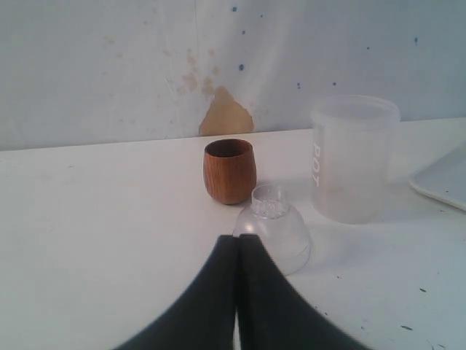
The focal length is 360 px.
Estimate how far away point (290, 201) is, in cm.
50.9
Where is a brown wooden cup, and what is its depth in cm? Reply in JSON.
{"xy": [231, 170], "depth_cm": 47.2}
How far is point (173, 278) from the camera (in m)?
0.383
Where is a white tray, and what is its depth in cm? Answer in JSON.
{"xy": [444, 179], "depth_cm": 53.4}
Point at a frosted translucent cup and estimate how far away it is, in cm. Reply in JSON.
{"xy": [354, 156], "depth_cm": 41.4}
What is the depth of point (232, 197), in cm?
49.1
